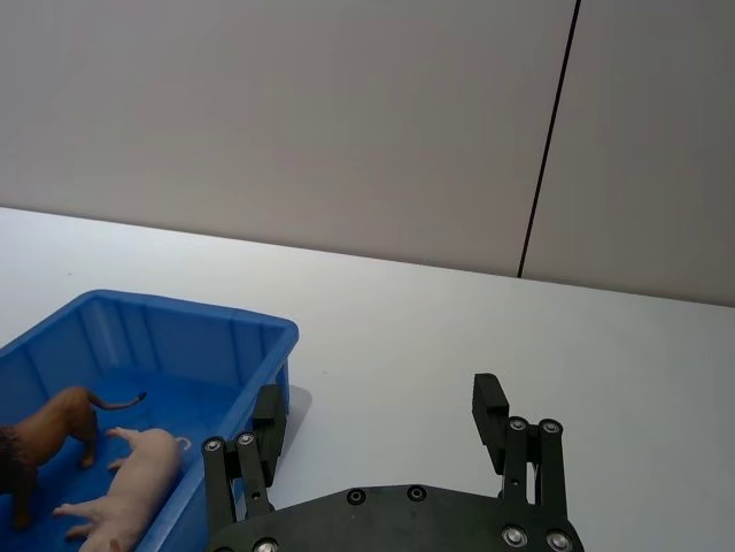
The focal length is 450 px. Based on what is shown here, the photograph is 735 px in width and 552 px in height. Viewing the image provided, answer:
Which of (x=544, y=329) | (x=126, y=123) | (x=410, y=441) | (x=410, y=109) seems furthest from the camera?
(x=126, y=123)

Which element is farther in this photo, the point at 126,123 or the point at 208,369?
the point at 126,123

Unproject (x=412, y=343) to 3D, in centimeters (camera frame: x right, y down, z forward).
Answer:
(4.4, 6.3, 42.9)

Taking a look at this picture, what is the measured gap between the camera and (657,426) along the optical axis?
35.1 cm

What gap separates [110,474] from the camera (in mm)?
299

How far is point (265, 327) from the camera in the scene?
1.078 ft

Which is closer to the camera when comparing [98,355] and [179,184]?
[98,355]

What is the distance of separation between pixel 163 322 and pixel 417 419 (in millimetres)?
211

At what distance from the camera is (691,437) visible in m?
0.34

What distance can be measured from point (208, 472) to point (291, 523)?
0.04m

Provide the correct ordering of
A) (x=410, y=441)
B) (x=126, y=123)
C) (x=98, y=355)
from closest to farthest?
(x=410, y=441)
(x=98, y=355)
(x=126, y=123)

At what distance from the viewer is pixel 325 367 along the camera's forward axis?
1.306 feet

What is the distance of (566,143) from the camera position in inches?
17.91

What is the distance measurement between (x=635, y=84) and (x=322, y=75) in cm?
30.9

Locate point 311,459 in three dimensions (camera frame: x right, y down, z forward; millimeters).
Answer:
(-39, 129, 319)

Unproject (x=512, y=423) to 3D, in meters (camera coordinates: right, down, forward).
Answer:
(0.047, 0.047, 0.145)

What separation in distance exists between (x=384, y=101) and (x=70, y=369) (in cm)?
38.2

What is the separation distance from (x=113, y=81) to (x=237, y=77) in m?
0.16

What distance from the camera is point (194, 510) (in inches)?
8.90

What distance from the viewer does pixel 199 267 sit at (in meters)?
0.54

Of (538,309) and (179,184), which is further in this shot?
(179,184)

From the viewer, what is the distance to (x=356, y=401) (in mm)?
365

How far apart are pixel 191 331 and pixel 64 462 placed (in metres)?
0.12
